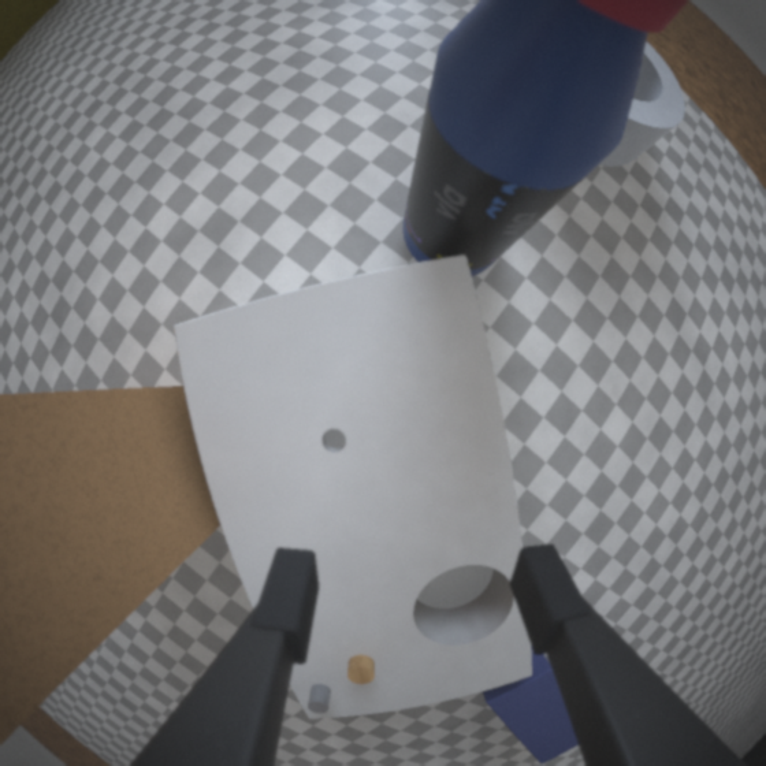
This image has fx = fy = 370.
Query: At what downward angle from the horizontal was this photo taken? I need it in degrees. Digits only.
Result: 88
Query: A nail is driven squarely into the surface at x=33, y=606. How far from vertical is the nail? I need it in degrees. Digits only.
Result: 90
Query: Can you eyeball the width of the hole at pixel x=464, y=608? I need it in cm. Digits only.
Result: 4.0
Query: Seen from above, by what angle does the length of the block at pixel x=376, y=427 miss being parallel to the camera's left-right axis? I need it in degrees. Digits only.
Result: 77
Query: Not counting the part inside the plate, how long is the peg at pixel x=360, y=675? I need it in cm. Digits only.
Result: 0.8
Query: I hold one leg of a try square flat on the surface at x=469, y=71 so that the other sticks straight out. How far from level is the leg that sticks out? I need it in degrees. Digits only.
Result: 21
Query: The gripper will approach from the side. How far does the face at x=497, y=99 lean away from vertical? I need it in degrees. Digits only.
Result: 21
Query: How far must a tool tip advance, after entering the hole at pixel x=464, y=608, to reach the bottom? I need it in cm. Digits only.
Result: 2.8
